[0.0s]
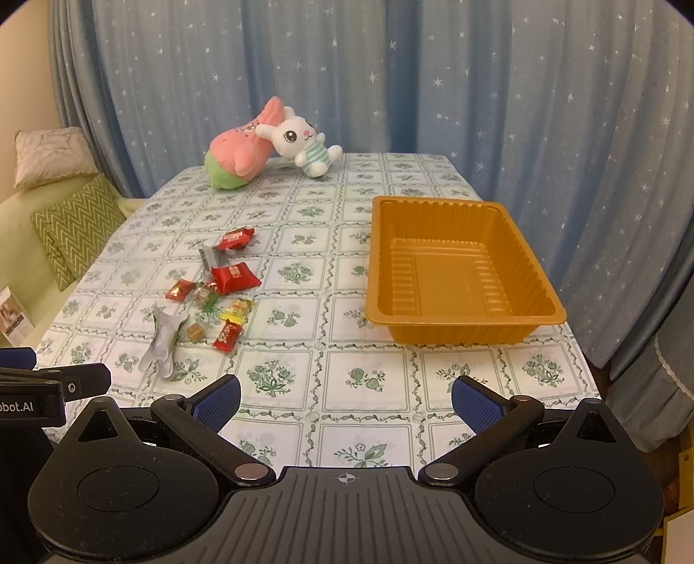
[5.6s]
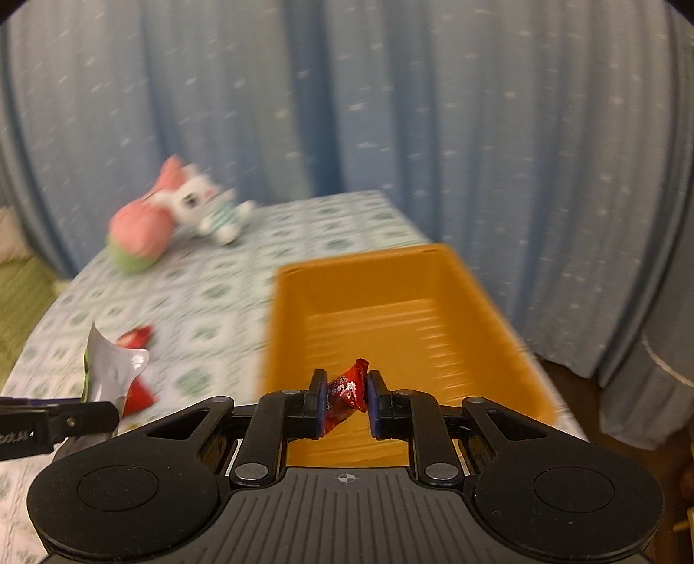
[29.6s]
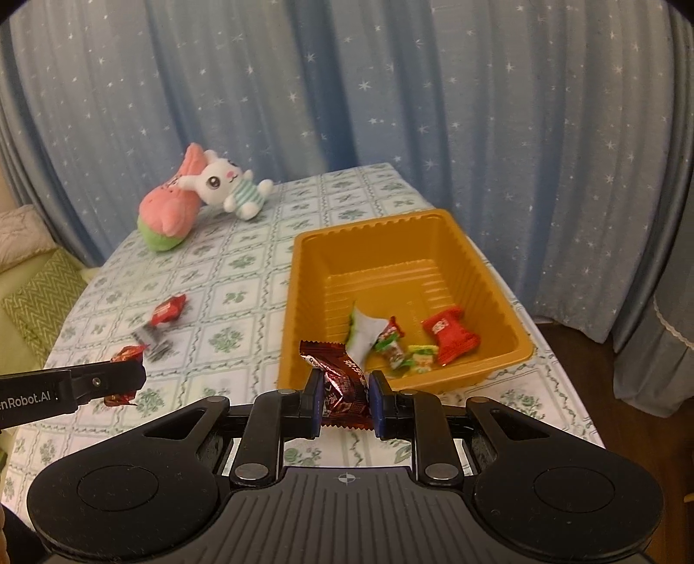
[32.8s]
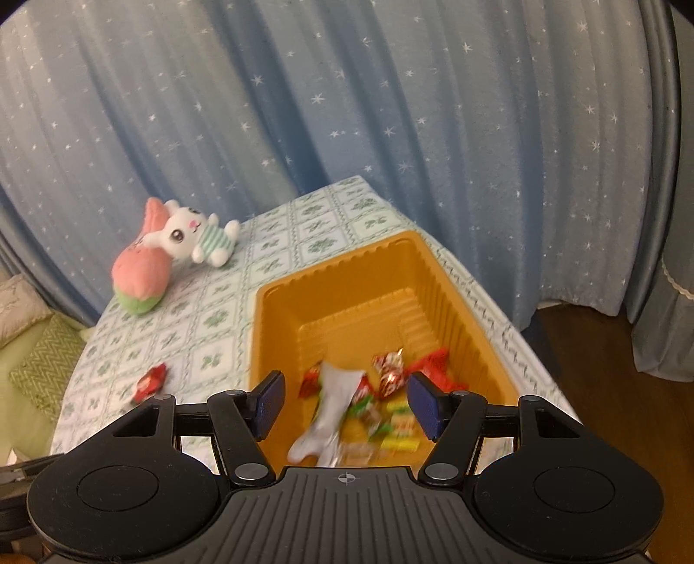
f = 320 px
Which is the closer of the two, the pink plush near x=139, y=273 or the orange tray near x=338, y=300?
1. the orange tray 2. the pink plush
1
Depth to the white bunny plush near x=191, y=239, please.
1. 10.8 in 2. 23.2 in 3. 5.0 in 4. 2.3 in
2
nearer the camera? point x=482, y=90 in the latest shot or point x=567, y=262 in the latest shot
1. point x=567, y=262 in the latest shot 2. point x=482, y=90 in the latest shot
2
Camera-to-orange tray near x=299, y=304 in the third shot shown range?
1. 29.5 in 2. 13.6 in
2
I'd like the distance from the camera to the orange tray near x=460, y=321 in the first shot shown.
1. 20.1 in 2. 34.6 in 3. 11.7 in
3
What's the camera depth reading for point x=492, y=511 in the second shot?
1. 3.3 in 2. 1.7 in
2
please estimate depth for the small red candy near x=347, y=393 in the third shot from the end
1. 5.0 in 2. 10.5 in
1
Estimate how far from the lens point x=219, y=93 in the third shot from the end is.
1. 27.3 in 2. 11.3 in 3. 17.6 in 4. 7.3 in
1
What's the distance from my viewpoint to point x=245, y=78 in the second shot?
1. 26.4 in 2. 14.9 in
1
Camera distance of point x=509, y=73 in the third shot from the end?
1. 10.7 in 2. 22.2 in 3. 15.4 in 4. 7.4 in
2
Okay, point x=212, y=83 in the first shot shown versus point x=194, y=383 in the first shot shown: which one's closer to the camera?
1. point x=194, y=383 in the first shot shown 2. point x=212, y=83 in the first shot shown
1
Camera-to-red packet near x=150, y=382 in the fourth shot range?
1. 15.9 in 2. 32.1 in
1
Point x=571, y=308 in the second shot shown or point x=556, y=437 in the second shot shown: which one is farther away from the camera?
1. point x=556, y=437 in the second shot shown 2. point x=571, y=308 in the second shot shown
2
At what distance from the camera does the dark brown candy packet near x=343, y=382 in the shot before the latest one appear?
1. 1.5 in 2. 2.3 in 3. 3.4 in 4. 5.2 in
4
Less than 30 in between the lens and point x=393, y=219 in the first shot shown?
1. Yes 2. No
1
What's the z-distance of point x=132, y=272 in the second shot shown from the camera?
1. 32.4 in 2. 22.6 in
2
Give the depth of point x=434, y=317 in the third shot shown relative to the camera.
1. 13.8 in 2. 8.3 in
1
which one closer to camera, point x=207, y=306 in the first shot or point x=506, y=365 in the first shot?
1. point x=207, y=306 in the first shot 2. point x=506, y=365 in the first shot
2
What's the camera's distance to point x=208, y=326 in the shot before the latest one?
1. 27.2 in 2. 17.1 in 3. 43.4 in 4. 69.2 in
2
